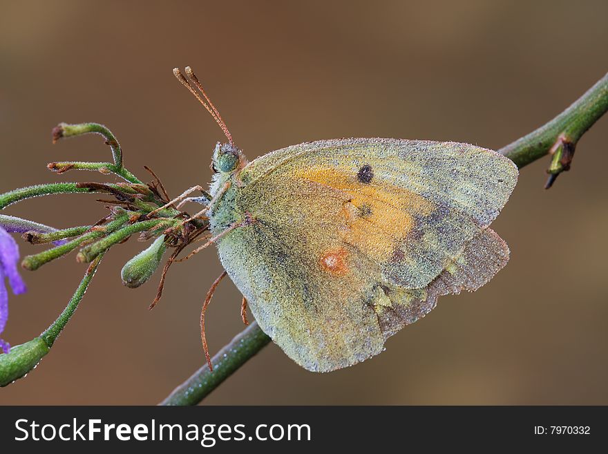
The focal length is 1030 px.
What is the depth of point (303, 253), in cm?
10.0
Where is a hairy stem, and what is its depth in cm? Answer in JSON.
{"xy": [71, 244], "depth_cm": 8.6}
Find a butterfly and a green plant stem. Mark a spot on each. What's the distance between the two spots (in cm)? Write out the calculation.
Butterfly: pixel (352, 235), depth ≈ 10.0 cm
Green plant stem: pixel (220, 367), depth ≈ 10.7 cm
Difference in the image plane ≈ 1.9 cm
Depth difference = 10.7 - 10.0 = 0.7 cm
Straight-line distance = √(difference in the image plane² + depth difference²) = √(1.9² + 0.7²) = 2.0 cm
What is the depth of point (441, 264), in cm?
9.9
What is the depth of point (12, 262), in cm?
8.3
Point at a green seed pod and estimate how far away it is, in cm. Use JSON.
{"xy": [143, 264], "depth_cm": 9.3}
